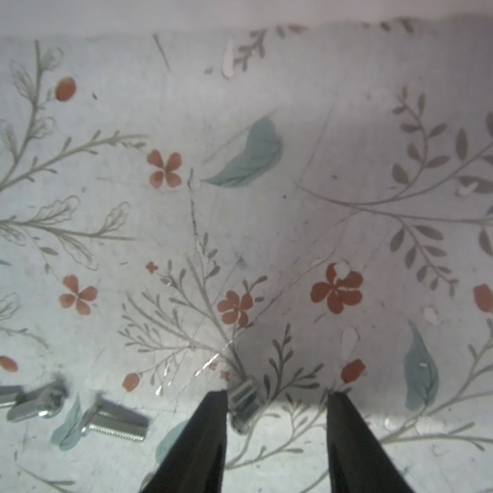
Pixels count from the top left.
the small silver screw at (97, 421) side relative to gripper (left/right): left
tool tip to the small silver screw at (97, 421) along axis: 0.006 metres
